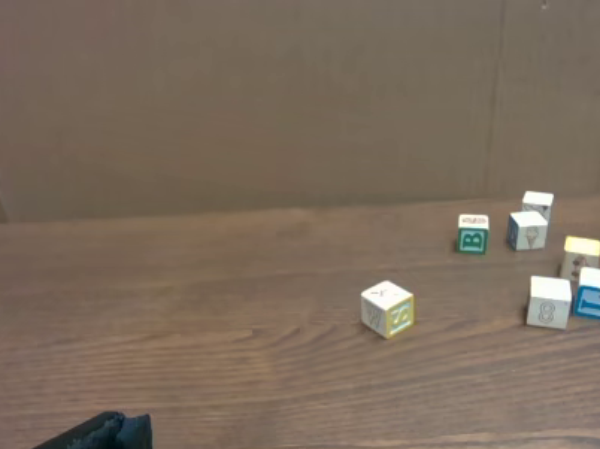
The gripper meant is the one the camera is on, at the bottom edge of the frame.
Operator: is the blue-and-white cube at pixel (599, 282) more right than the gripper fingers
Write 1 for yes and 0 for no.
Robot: 1
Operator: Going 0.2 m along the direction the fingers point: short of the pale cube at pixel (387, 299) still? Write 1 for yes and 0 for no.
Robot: 1
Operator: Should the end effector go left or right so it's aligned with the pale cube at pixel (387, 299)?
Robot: Right
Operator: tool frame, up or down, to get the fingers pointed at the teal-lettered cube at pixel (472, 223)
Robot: Down
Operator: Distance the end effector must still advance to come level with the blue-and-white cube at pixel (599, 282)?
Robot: ~27.0 cm
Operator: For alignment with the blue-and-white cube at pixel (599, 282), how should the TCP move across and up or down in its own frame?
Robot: Right: 17.9 cm, then down: 10.6 cm
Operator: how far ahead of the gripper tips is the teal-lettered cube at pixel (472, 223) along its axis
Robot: ~38.9 cm
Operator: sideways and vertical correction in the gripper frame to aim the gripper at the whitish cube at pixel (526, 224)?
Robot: Right: 15.2 cm, then down: 10.0 cm
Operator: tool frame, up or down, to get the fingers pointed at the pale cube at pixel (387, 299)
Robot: Down
